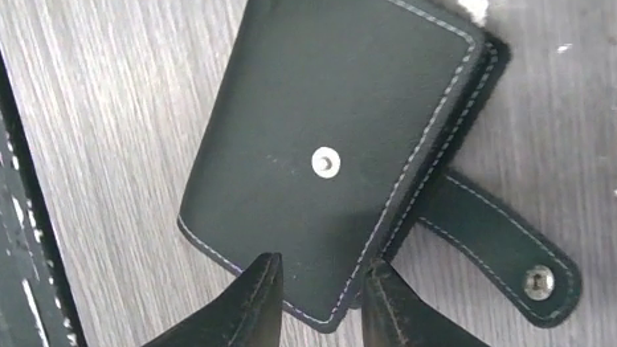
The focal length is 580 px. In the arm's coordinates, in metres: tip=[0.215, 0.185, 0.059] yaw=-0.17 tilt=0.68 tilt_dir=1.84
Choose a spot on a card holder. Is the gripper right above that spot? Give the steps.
Card holder: pixel (362, 73)
Spot straight below the gripper: (345, 238)
Offset right in the image ≈ 0.005 m
Offset up in the image ≈ 0.049 m
Image right, in the arm's axes = (cos(yaw), sin(yaw)) = (cos(-0.17), sin(-0.17)) = (0.986, -0.169)
Image up, in the arm's axes = (-sin(yaw), cos(yaw)) = (0.169, 0.986)
Move = offset right × image right + offset up × image up = 0.005 × (0.986, -0.169) + 0.049 × (0.169, 0.986) = (0.013, 0.047) m
Goal = tip + move = (0.215, 0.185) + (0.013, 0.047) = (0.228, 0.232) m
Distance to move = √(0.013² + 0.047²) = 0.049 m
Lined up (within 0.02 m)? 0.049 ≥ 0.02, so no
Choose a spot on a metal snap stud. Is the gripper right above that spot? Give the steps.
Metal snap stud: pixel (326, 158)
Spot straight below the gripper: (345, 238)
Offset right in the image ≈ -0.006 m
Offset up in the image ≈ 0.024 m
Image right, in the arm's axes = (cos(yaw), sin(yaw)) = (cos(-0.17), sin(-0.17)) = (0.986, -0.169)
Image up, in the arm's axes = (-sin(yaw), cos(yaw)) = (0.169, 0.986)
Move = offset right × image right + offset up × image up = -0.006 × (0.986, -0.169) + 0.024 × (0.169, 0.986) = (-0.002, 0.025) m
Goal = tip + move = (0.215, 0.185) + (-0.002, 0.025) = (0.213, 0.210) m
Distance to move = √((-0.002)² + 0.025²) = 0.025 m
Lined up (within 0.02 m)? 0.025 ≥ 0.02, so no
